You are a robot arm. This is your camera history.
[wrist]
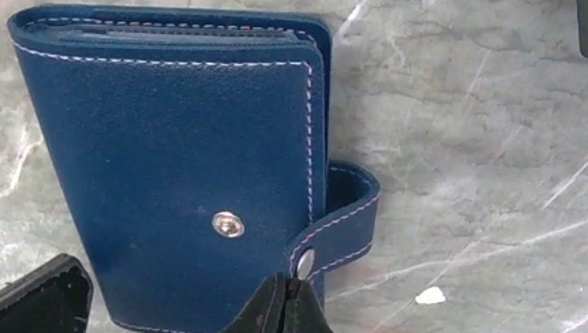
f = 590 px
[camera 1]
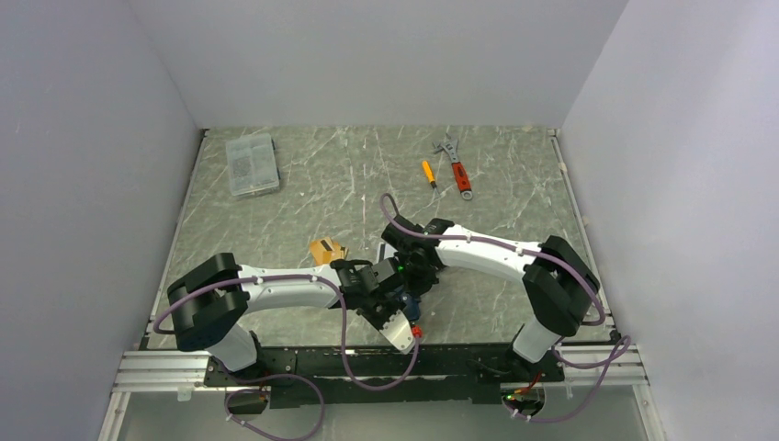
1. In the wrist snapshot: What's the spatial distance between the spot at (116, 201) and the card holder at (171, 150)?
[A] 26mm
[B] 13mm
[A] 26mm
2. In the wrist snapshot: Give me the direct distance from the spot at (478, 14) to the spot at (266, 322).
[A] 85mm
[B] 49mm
[A] 85mm
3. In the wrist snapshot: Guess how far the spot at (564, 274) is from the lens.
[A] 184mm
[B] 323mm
[A] 184mm
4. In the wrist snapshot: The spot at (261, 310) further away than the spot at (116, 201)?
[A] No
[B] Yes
[A] No
